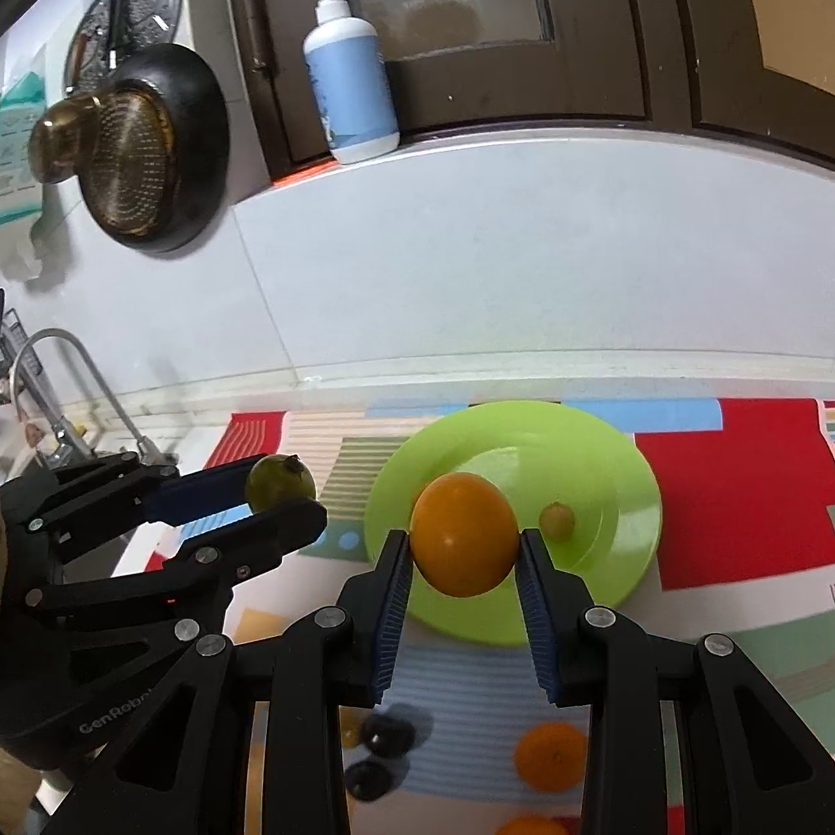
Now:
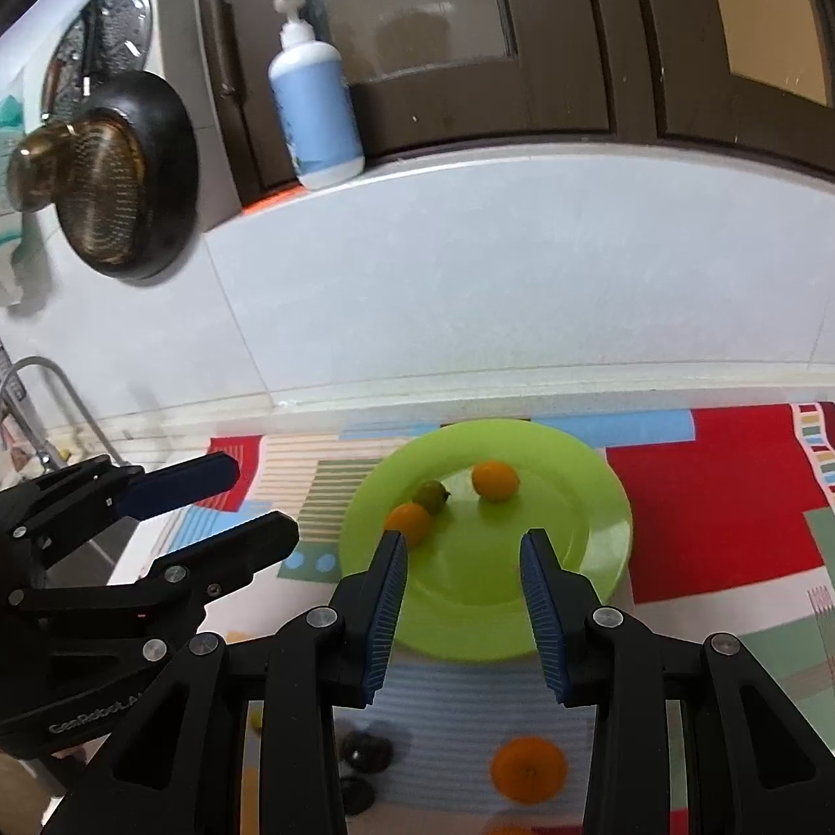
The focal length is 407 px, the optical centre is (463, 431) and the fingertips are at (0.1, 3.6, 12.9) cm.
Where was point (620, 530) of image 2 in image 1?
[649, 515]
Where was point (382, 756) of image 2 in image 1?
[403, 740]
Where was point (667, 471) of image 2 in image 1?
[695, 459]
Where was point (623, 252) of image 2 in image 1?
[656, 238]
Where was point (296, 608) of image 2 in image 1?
[319, 591]
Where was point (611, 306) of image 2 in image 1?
[643, 291]
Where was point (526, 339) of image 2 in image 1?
[559, 321]
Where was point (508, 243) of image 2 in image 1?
[544, 224]
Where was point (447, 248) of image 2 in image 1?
[483, 226]
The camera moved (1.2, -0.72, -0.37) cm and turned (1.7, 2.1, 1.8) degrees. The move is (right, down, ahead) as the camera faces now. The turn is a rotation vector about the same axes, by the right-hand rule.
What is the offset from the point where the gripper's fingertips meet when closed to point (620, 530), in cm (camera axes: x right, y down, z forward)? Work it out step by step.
In image 1: (649, 515)
Lens distortion: too large to triangulate
Depth ≈ 26.5 cm
Right of the camera ≈ 11.0 cm
Down from the camera ≈ 7.0 cm
From the fingertips = (right, down, depth) − fingertips = (11.0, 7.0, 26.5) − (0.1, 3.6, 12.9) = (10.9, 3.4, 13.6) cm
Between the fingers? no
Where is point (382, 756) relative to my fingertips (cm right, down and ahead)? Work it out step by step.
In image 1: (403, 740)
Lens distortion: too large to triangulate
Depth ≈ 17.0 cm
Right of the camera ≈ -4.5 cm
Down from the camera ≈ 18.2 cm
From the fingertips = (right, down, depth) − fingertips = (-4.5, 18.2, 17.0) − (0.1, 3.6, 12.9) = (-4.6, 14.6, 4.1) cm
Between the fingers? no
